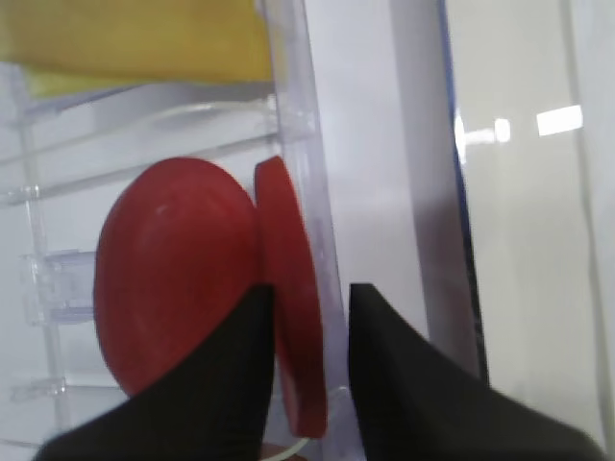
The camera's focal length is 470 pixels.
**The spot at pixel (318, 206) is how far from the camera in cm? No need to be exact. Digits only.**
19

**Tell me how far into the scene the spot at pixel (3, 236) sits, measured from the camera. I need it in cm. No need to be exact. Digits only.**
28

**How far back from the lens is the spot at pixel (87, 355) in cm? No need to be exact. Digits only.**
25

